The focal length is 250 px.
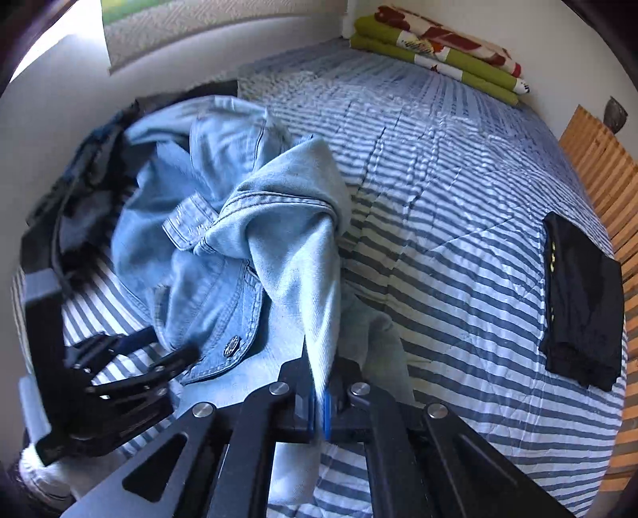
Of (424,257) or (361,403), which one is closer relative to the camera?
(361,403)

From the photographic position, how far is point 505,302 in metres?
0.230

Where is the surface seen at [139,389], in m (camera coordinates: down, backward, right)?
(0.077, -0.123, -0.124)

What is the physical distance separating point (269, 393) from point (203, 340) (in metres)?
0.135

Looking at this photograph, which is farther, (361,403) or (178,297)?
(178,297)

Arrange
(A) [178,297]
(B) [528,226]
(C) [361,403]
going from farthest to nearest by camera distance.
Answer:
(B) [528,226] > (A) [178,297] > (C) [361,403]

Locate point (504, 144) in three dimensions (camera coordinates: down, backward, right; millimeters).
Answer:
(-321, -415, 442)

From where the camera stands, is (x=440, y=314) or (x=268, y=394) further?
(x=440, y=314)

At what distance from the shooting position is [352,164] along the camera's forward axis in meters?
0.325

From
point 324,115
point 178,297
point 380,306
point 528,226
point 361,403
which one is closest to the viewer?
point 361,403

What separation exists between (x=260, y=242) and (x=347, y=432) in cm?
10.7

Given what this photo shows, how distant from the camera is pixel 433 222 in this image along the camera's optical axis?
27.8cm

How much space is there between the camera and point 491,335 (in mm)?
214

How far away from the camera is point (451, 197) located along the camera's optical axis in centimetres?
30.1

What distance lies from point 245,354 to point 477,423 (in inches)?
8.75

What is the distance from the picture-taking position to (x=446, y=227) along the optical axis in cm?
27.6

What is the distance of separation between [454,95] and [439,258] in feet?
2.532

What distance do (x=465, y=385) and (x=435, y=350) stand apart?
0.049m

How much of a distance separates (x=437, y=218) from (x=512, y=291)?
0.134m

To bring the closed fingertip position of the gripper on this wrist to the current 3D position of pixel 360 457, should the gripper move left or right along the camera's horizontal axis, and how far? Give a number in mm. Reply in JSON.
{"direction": "right", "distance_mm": 31}

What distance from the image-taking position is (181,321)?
187mm

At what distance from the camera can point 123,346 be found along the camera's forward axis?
16.7 centimetres

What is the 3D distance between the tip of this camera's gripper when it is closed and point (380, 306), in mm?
114

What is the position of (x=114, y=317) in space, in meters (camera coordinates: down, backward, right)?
(0.047, -0.216, -0.245)

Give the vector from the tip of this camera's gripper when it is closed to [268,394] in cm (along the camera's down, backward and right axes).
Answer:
(0.5, 5.0, -2.0)

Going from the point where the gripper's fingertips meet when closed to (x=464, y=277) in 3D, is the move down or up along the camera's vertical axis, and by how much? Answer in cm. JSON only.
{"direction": "up", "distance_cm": 3.7}

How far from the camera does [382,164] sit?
0.328 m
